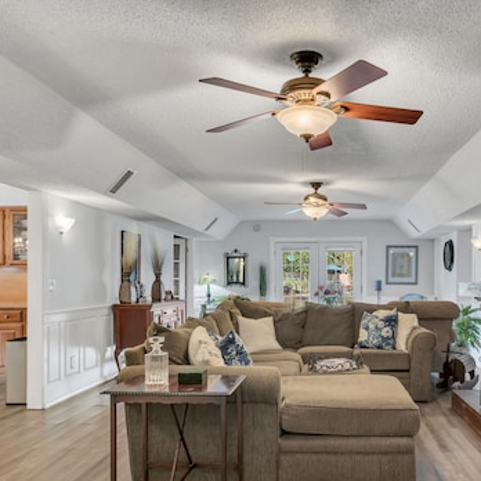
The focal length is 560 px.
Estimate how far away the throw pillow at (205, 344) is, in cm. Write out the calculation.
Edge pixels: (202, 326), (202, 366)
True span: about 26.6 cm
Span in pixels = 366 - 326 = 40 px
Distance = focal length * true span / span in pixels = 560 * 26.6 / 40 = 372.4 cm
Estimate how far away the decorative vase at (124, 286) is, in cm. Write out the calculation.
Edge pixels: (125, 274), (125, 303)
True span: about 38.1 cm
Span in pixels = 303 - 274 = 29 px
Distance = focal length * true span / span in pixels = 560 * 38.1 / 29 = 735.7 cm
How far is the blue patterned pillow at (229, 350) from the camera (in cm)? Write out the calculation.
Edge pixels: (230, 330), (247, 366)
True span: about 29.4 cm
Span in pixels = sqrt((247 - 230)^2 + (366 - 330)^2) = 40 px
Distance = focal length * true span / span in pixels = 560 * 29.4 / 40 = 411.6 cm
